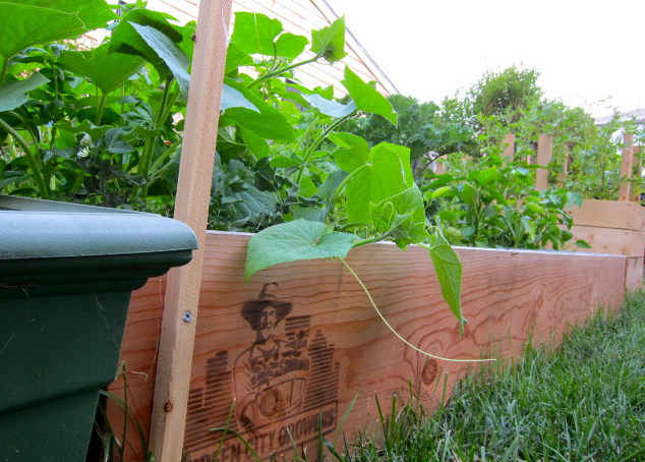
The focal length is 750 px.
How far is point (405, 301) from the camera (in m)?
1.092
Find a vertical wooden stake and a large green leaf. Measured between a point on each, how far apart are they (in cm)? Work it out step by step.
Vertical wooden stake: pixel (627, 167), depth ≈ 293.5 cm
Large green leaf: pixel (294, 245), depth ≈ 82.1 cm
Difference in the image plane ≈ 125.9 cm
Depth difference = 293.5 − 82.1 = 211.4 cm
Total distance = √(difference in the image plane² + depth difference²) = √(125.9² + 211.4²) = 246.1 cm
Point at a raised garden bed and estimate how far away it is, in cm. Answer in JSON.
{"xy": [613, 233], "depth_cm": 267.6}
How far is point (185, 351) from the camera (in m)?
0.744
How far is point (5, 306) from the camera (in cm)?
54.5
